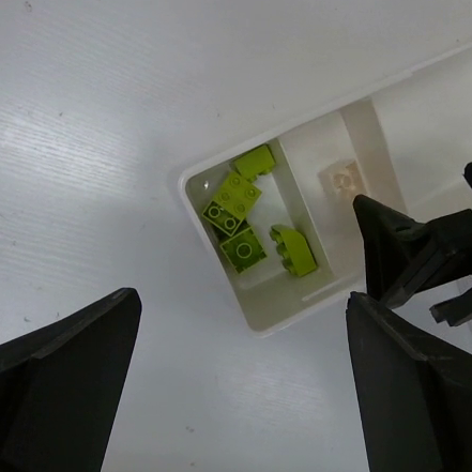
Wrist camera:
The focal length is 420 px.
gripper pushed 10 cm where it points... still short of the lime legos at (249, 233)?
Yes
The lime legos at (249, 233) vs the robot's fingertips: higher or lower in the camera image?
Higher
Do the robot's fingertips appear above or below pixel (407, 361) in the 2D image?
Above
